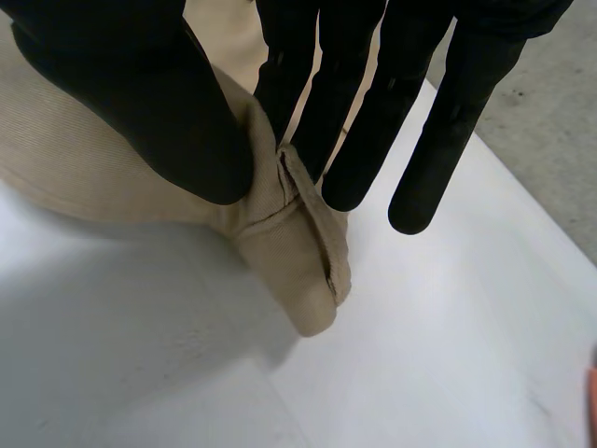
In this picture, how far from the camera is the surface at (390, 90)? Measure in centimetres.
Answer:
roughly 12.5 centimetres
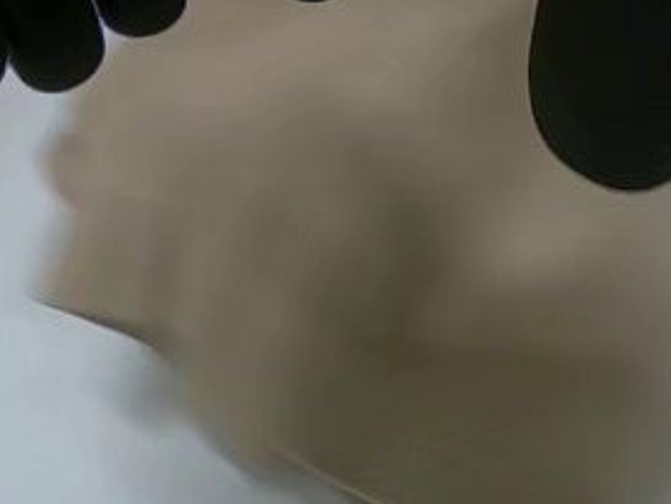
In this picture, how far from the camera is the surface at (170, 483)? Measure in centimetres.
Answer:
roughly 36.5 centimetres
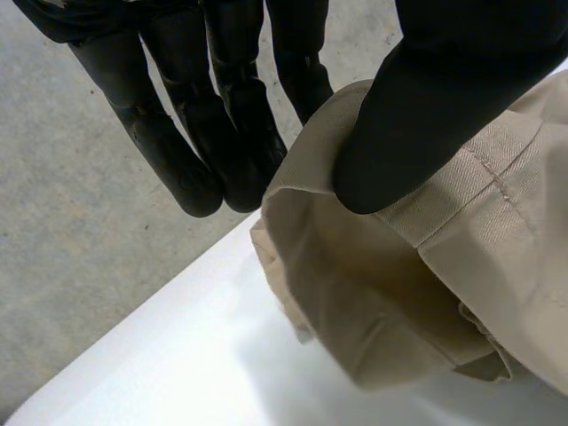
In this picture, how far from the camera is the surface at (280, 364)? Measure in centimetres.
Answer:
roughly 32.4 centimetres
